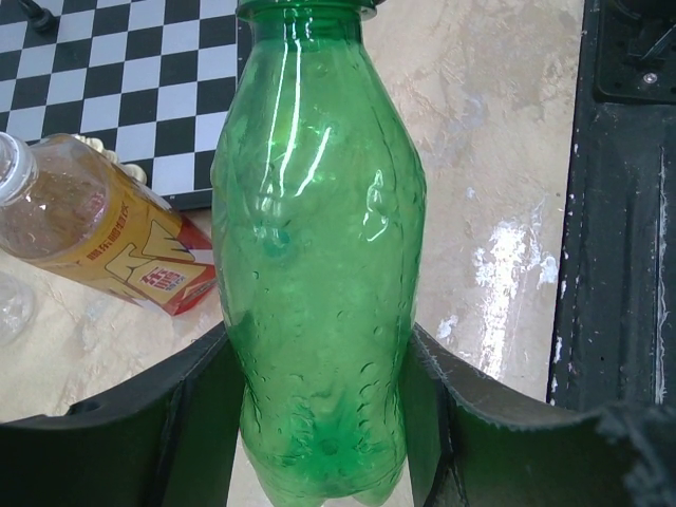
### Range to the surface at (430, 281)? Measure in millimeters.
304

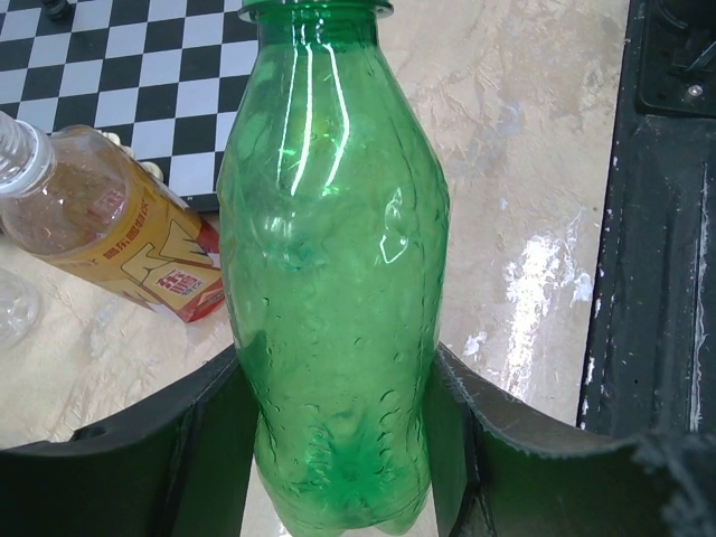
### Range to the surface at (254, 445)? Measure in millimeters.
125

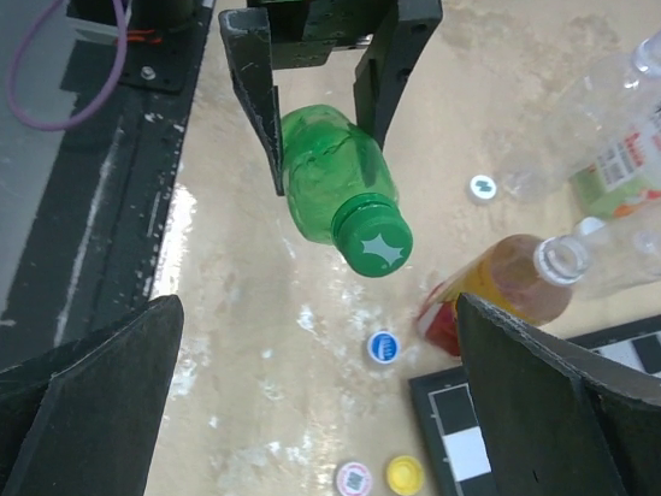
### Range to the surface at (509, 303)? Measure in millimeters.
318

